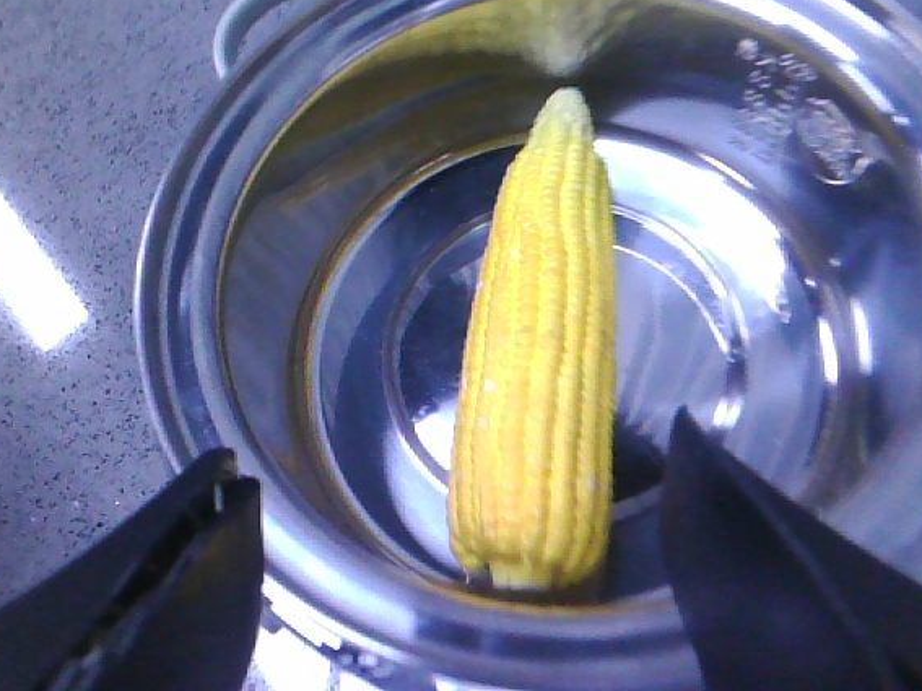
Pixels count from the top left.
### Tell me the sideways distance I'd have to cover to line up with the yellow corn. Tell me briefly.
Roughly 1.1 in to the right for the yellow corn.

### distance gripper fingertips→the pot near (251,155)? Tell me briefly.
Looks like 6.8 in.

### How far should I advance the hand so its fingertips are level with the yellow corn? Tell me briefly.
Roughly 4.5 in.

